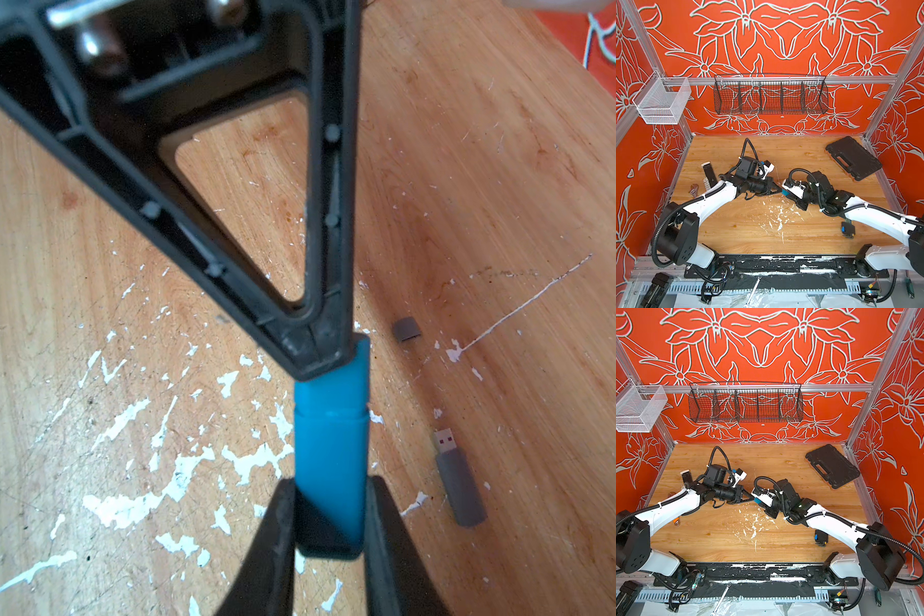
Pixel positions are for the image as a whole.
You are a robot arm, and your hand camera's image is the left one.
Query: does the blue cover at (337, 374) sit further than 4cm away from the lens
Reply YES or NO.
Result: YES
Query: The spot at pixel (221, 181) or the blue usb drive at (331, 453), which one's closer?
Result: the blue usb drive at (331, 453)
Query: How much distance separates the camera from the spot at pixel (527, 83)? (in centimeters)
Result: 39.7cm
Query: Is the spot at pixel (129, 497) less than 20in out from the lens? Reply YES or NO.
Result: YES
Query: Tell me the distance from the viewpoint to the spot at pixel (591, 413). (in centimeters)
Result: 24.4cm
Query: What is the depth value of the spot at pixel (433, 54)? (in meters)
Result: 0.401m
